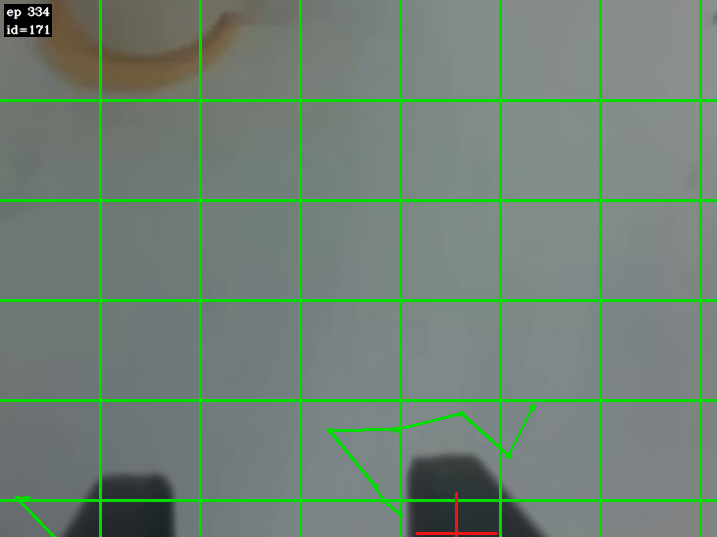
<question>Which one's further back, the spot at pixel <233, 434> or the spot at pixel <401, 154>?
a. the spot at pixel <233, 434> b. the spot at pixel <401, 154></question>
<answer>b</answer>
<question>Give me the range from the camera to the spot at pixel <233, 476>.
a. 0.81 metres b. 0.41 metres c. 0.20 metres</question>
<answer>b</answer>
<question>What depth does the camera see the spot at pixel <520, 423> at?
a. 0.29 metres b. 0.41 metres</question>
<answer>b</answer>
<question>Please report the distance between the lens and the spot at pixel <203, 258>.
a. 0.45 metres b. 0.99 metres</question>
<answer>a</answer>
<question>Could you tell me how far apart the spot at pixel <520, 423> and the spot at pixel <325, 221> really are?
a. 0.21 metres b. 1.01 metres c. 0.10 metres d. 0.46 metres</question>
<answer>c</answer>
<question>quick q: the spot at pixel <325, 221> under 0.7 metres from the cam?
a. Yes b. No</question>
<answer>a</answer>
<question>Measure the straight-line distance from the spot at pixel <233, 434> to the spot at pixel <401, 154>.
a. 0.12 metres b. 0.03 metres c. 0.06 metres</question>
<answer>a</answer>
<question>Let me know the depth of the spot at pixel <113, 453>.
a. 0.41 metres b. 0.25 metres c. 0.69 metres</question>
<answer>a</answer>
